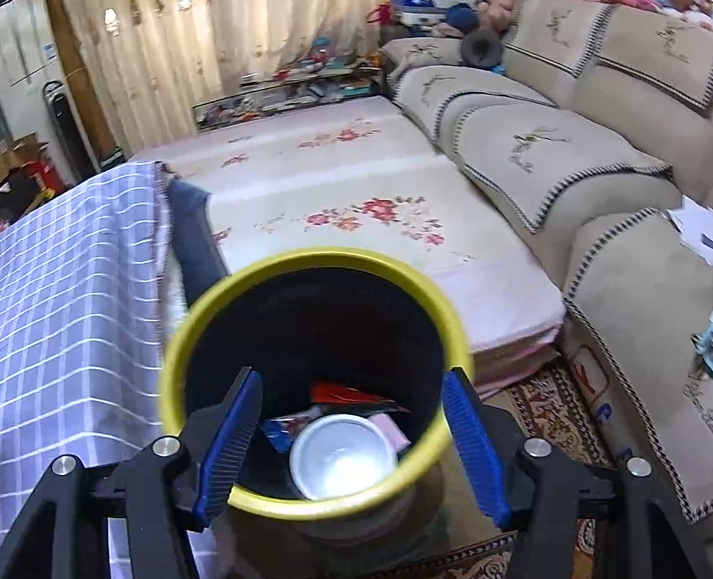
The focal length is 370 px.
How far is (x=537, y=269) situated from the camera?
93.0cm

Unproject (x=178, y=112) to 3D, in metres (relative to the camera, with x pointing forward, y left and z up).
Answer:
(2.290, 1.324, 1.325)

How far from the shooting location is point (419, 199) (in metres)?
1.234

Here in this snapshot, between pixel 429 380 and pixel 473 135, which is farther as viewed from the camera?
pixel 473 135

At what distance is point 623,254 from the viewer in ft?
1.972

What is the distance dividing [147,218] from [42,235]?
0.163 m

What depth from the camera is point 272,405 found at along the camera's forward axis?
0.397 meters

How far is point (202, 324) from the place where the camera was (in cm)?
29.4

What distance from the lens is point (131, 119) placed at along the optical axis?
86.42 inches

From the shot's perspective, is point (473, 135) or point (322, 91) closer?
point (473, 135)

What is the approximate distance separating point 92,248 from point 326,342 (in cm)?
26.6

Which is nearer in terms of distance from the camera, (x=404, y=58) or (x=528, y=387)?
(x=528, y=387)

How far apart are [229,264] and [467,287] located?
69.9 centimetres

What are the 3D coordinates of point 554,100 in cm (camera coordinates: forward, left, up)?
(131.0, -88.6, 83.7)

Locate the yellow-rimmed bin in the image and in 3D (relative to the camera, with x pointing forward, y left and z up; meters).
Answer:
(316,509), at (0.178, 0.022, -0.123)

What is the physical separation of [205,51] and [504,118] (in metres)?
2.208

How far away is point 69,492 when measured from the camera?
5.0 centimetres

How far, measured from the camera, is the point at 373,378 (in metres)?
0.392
